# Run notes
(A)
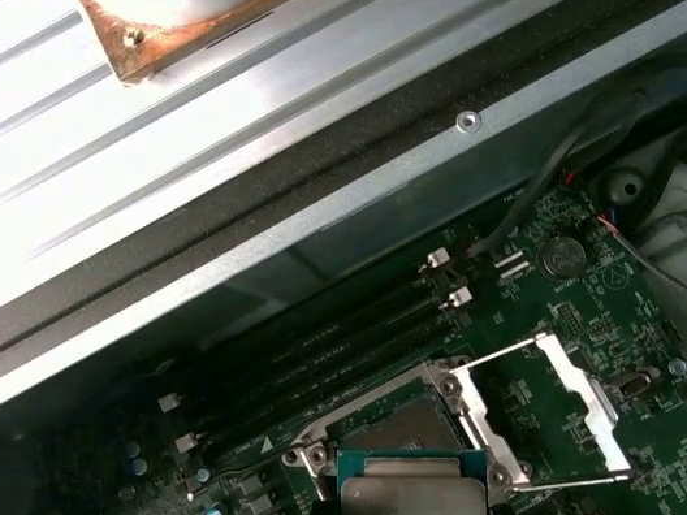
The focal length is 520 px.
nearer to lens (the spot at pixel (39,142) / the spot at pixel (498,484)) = the spot at pixel (498,484)
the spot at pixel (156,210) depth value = 29.1 cm
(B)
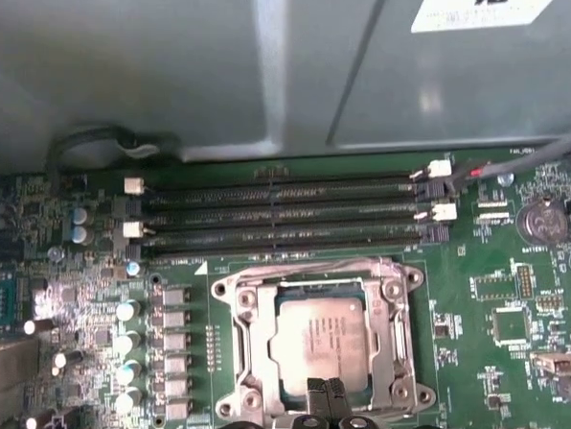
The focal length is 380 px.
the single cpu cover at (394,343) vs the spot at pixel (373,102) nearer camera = the spot at pixel (373,102)
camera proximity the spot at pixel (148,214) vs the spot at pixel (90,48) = the spot at pixel (90,48)
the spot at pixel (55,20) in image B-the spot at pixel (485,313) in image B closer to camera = the spot at pixel (55,20) in image B
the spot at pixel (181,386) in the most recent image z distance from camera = 17.0 cm
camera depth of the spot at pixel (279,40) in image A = 29.9 cm
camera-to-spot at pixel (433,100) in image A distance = 10.8 cm
